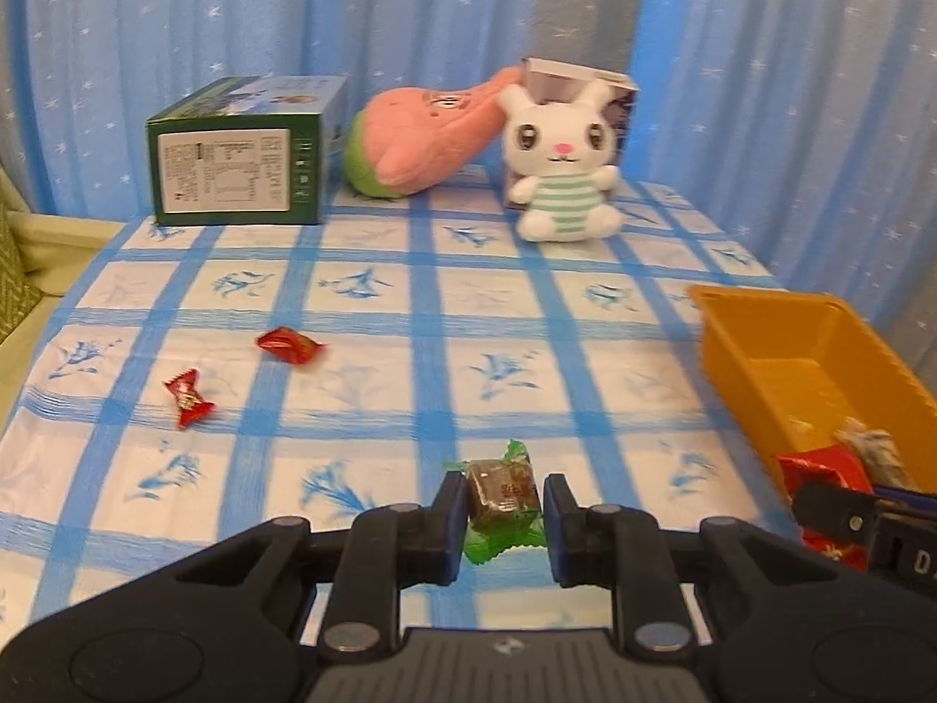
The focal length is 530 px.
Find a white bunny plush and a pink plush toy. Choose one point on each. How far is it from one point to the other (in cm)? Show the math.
White bunny plush: at (559, 147), depth ≈ 53.6 cm
Pink plush toy: at (409, 138), depth ≈ 56.5 cm
Offset in the image plane ≈ 16.9 cm
Depth offset = 56.5 − 53.6 = 2.9 cm
Distance = √(offset in the image plane² + depth offset²) = √(16.9² + 2.9²) = 17.1 cm
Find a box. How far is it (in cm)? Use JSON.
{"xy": [250, 147], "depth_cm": 48.0}
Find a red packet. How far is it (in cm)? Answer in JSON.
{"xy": [286, 344], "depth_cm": 37.6}
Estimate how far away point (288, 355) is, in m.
0.375
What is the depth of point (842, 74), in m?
0.667
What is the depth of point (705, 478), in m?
0.359
